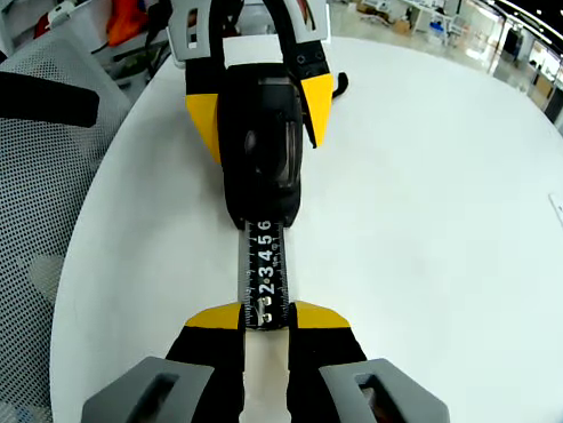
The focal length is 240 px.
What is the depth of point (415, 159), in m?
0.202
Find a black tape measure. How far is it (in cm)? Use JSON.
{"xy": [266, 292], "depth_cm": 11.4}
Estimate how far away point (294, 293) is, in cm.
13.5
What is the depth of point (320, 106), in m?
0.143
